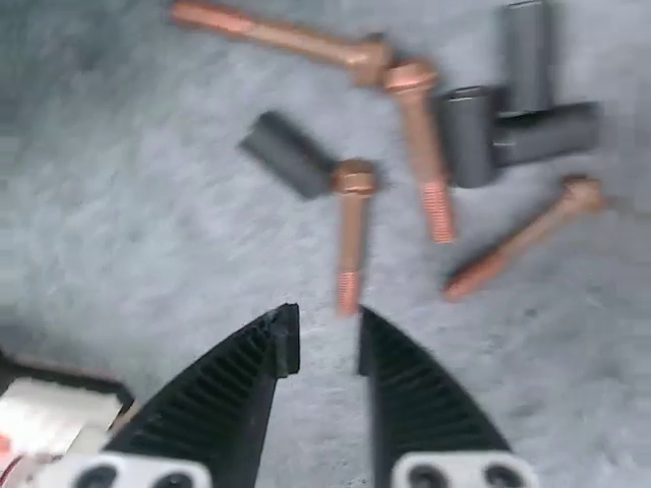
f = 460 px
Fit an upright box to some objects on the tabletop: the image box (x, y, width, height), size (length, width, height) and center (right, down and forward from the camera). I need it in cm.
copper bolt: [384, 60, 72, 183]; [7.4, 1.6, 1.6]; [3.9, -3.2, 17.6] cm
dark grey cylinder: [494, 103, 107, 64]; [3.7, 1.6, 1.6]; [8.0, -4.2, 16.9] cm
dark grey cylinder: [239, 111, 98, 88]; [3.6, 1.7, 1.6]; [-1.2, -3.5, 17.8] cm
copper bolt: [334, 159, 42, 157]; [7.2, 1.6, 1.6]; [1.2, 0.0, 19.4] cm

